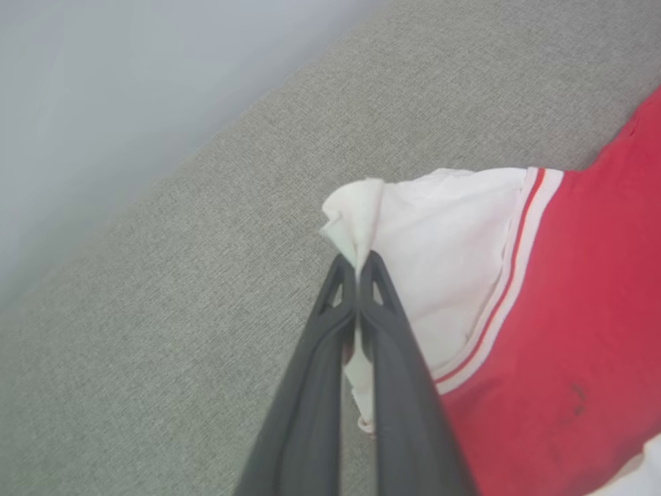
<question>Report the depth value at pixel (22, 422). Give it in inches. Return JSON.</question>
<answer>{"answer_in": 9.1}</answer>
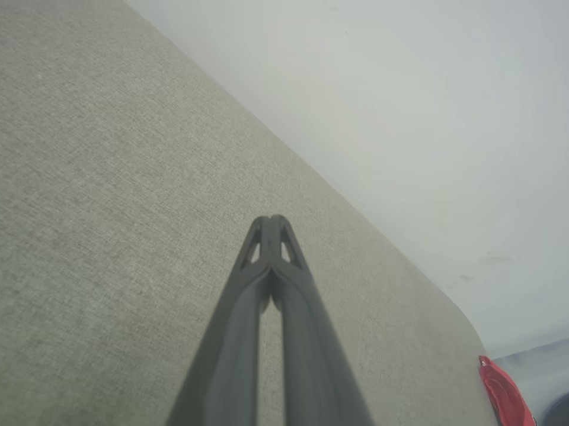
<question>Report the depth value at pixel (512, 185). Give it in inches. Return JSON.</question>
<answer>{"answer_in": 26.5}</answer>
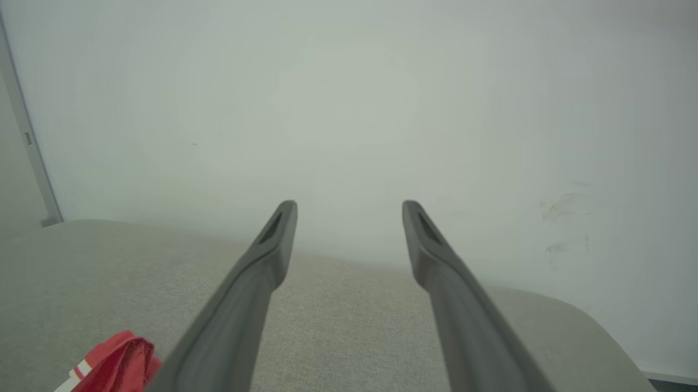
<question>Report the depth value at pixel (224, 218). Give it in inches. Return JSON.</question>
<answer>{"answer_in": 28.3}</answer>
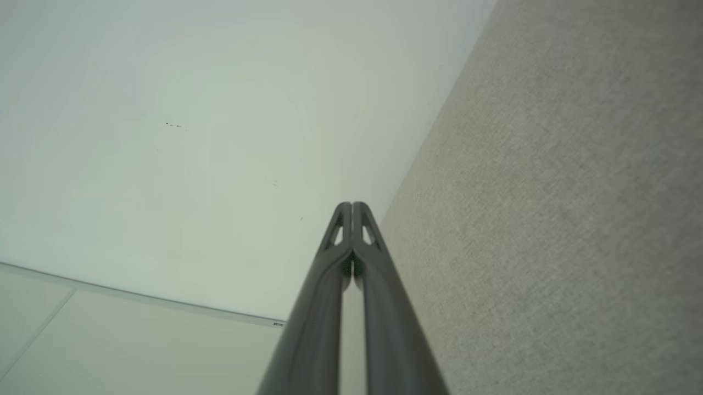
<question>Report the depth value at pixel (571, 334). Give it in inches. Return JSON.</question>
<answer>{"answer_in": 5.5}</answer>
